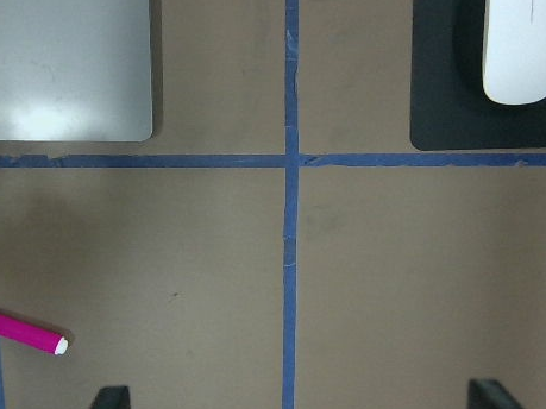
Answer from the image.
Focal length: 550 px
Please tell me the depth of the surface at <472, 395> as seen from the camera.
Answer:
14.5 centimetres
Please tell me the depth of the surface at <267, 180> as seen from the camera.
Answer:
43.2 centimetres
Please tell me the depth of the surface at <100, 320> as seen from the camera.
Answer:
45.3 centimetres
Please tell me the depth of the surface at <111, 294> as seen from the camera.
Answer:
44.8 centimetres
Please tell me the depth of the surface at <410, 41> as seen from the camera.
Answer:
41.3 centimetres
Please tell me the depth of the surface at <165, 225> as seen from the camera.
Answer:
43.8 centimetres
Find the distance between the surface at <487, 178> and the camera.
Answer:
43.5 centimetres
